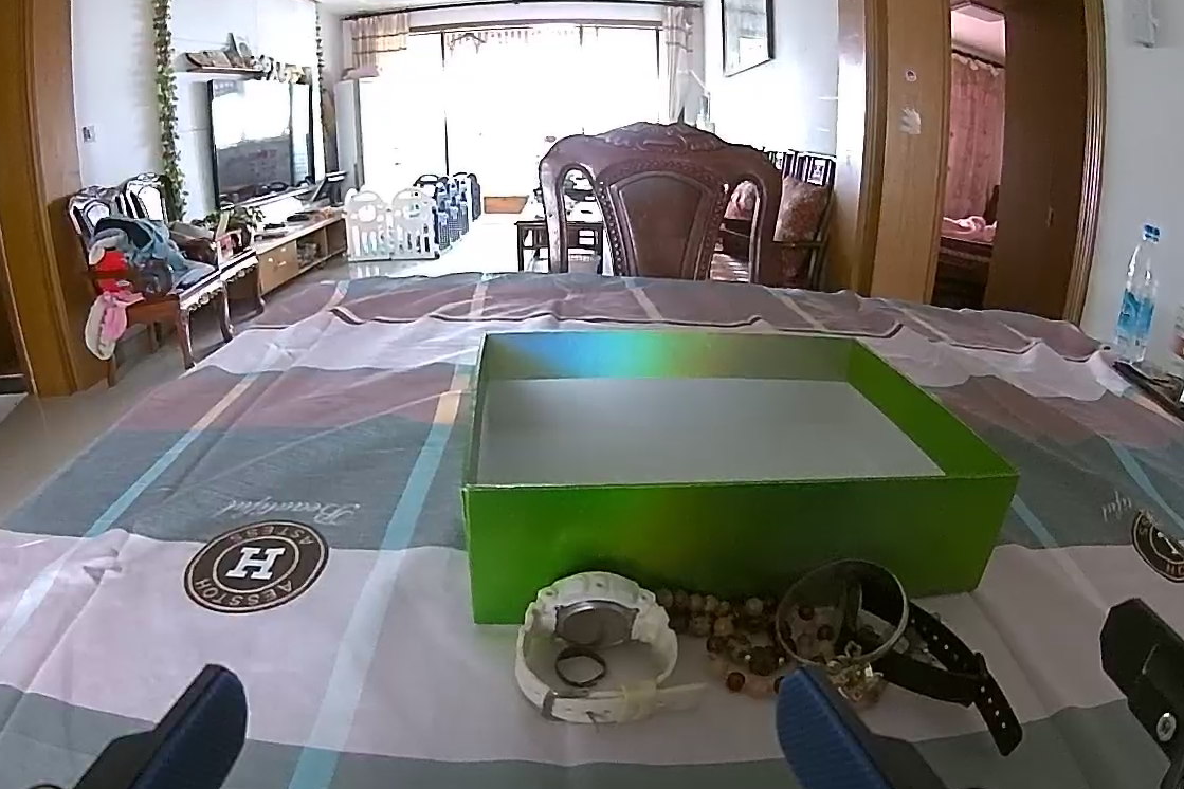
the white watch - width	6.5 cm.
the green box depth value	25.8 cm.
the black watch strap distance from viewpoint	21.6 cm.
